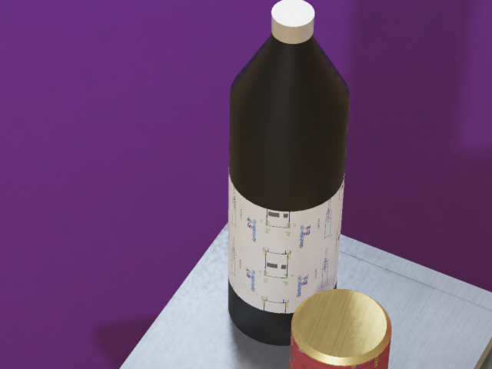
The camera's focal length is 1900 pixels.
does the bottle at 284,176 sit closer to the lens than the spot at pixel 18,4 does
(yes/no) yes
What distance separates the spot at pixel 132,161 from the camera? Approximately 2.07 m.
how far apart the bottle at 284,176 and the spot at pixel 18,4 That's roughly 0.58 m.
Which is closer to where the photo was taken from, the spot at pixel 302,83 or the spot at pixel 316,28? The spot at pixel 302,83 is in front.
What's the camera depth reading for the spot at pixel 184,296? Roughly 1.56 m.
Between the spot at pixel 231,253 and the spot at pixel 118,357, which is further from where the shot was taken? That would be the spot at pixel 118,357.
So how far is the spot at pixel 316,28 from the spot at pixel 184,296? About 0.52 m apart.
